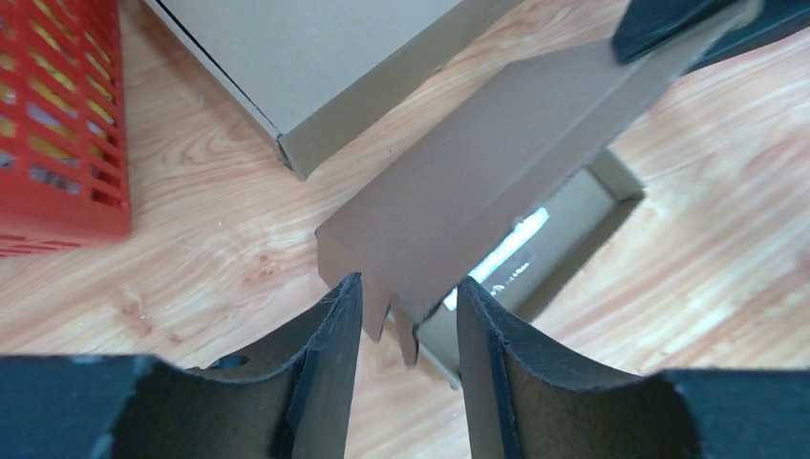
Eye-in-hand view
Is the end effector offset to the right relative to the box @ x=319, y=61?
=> yep
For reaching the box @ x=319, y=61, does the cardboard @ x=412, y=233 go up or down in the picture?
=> up
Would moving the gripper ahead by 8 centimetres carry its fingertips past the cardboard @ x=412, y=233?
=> yep
